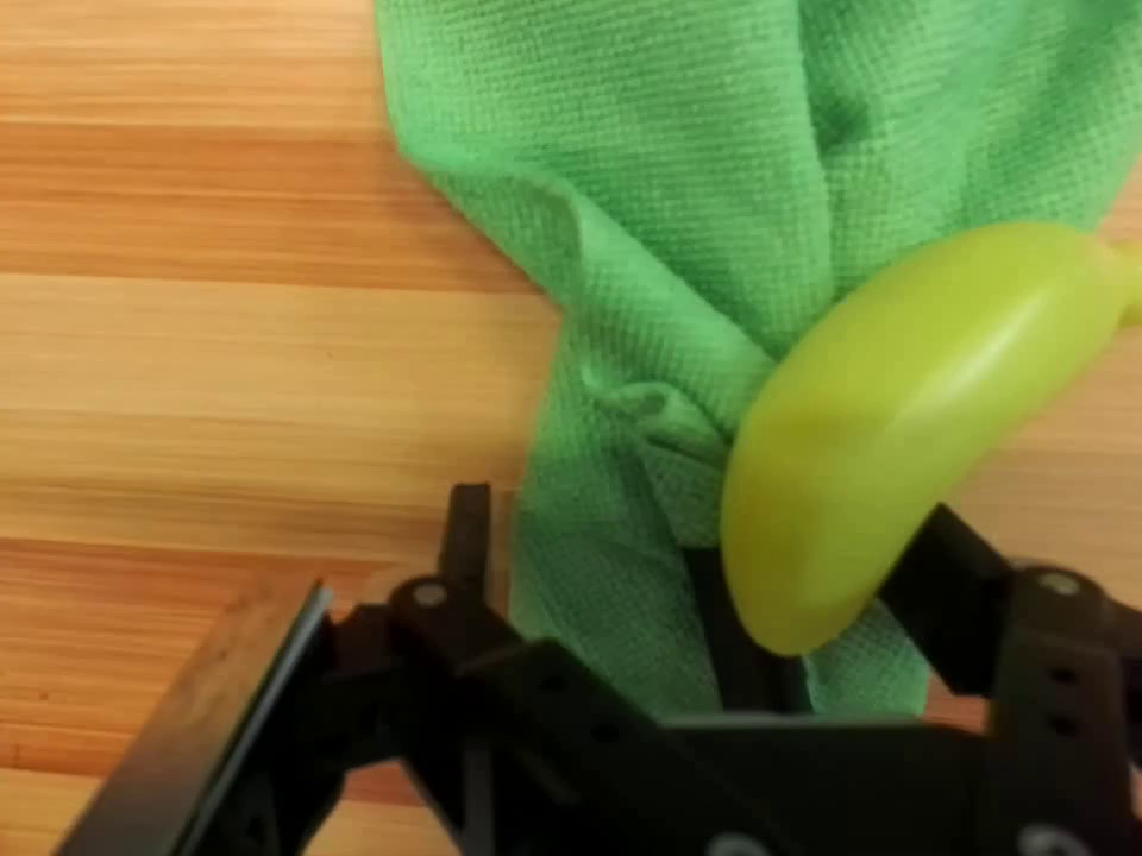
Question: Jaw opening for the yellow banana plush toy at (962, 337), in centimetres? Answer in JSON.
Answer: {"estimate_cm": 3.2}

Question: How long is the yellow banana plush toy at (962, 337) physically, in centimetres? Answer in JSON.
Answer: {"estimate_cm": 7.9}

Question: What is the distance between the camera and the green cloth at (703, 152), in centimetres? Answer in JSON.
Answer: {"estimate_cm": 15.0}

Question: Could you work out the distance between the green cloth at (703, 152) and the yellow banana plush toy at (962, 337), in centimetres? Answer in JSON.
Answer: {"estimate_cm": 5.2}

